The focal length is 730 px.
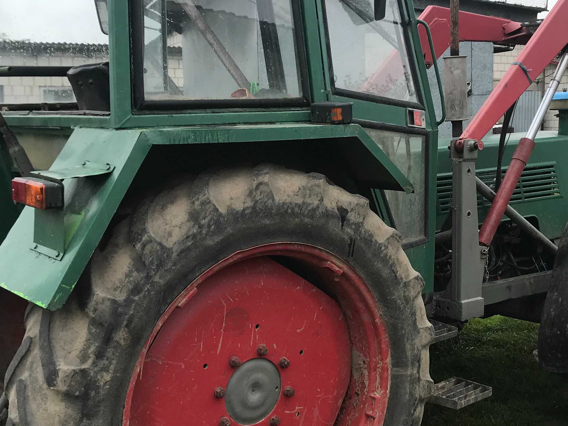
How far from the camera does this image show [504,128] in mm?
3967

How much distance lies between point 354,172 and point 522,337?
3110 millimetres

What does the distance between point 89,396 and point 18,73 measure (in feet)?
6.52

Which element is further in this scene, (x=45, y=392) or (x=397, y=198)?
(x=397, y=198)

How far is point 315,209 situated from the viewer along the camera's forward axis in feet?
8.11

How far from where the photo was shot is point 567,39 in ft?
12.9

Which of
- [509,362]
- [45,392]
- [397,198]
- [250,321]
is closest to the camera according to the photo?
[45,392]

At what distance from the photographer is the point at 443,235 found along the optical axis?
12.7 feet

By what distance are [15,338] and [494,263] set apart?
8.62ft

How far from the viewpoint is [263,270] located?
2.58 metres

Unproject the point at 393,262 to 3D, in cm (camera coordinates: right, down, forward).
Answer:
(41, 18, 268)

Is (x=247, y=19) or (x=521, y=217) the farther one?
(x=521, y=217)

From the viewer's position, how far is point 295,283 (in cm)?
265

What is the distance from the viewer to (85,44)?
328 centimetres

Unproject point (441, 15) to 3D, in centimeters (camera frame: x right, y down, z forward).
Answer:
(98, -123, 446)

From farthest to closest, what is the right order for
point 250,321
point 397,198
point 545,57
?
1. point 545,57
2. point 397,198
3. point 250,321

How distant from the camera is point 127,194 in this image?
242cm

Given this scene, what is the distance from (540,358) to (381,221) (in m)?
1.58

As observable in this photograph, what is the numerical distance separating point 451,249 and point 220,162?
1.60 metres

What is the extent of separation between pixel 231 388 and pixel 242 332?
192mm

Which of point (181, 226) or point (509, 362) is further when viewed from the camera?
point (509, 362)

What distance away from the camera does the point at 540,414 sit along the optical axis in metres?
4.00

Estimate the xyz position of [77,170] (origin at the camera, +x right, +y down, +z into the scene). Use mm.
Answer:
(-601, -124, 2190)
